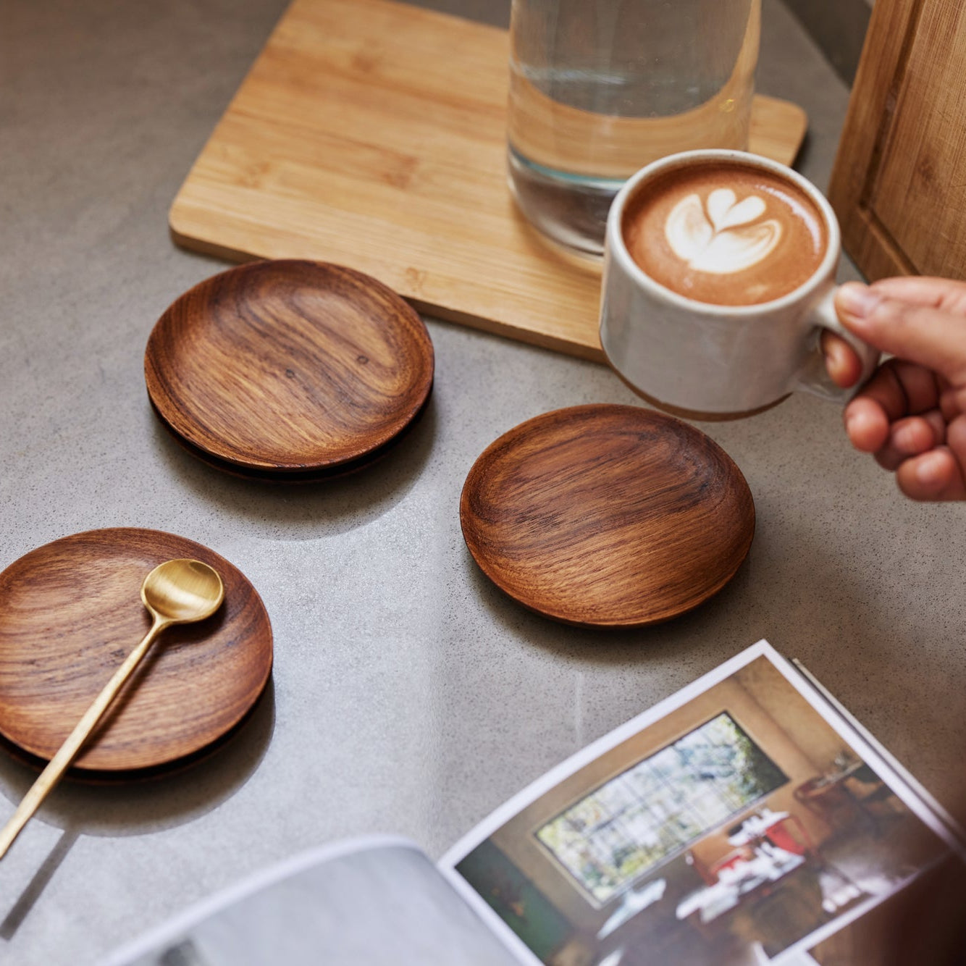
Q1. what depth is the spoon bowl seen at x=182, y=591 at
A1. Its depth is about 0.603 m.

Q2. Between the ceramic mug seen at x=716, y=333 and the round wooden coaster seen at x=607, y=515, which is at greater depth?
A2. The round wooden coaster, by depth.

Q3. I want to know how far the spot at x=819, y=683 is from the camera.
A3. Looks like 0.613 m.

